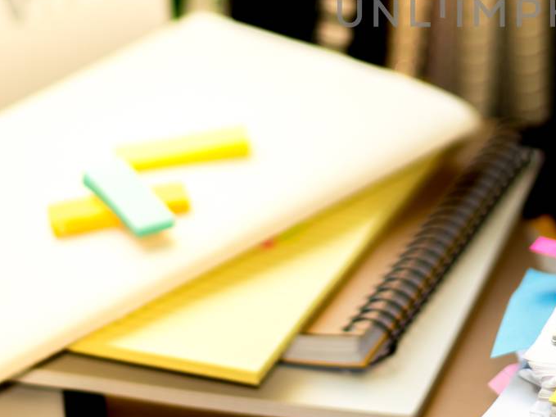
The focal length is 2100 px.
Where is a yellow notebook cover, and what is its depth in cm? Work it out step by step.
Location: (257, 294)
Endpoints: (87, 354), (437, 160)
Apparent span = √((437 − 87)² + (354 − 160)²) = 400 px
Real span ≈ 15.8 cm
Distance from the camera = focal length × real span / apparent span = 2100 × 15.8 / 400 = 83.0 cm
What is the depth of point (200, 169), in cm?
87.8
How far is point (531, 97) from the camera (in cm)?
113.7
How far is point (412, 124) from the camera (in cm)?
92.3
